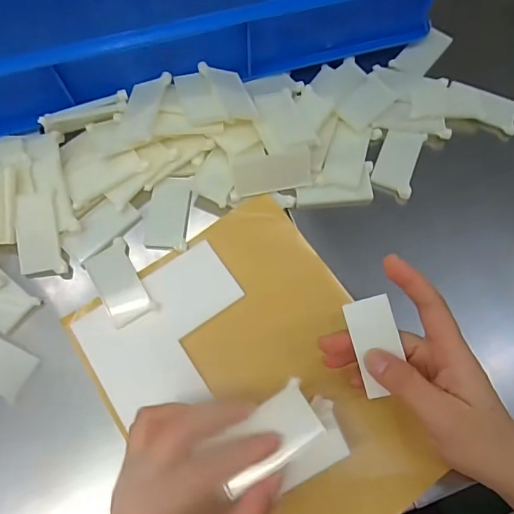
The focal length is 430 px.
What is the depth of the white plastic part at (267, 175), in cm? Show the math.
Edges: (233, 178), (310, 164)
Real size: about 7.1 cm
Size in pixels = sqrt((310 - 233)^2 + (178 - 164)^2) = 78 px
Distance = focal length * real size / size in pixels = 430 * 7.1 / 78 = 39.1 cm
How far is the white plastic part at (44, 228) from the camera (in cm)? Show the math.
Edges: (32, 192), (46, 272)
Real size: about 7.1 cm
Size in pixels = sqrt((46 - 32)^2 + (272 - 192)^2) = 81 px
Distance = focal length * real size / size in pixels = 430 * 7.1 / 81 = 37.7 cm
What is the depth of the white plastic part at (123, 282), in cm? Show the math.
Edges: (103, 250), (138, 318)
Real size: about 6.5 cm
Size in pixels = sqrt((138 - 103)^2 + (318 - 250)^2) = 76 px
Distance = focal length * real size / size in pixels = 430 * 6.5 / 76 = 36.8 cm
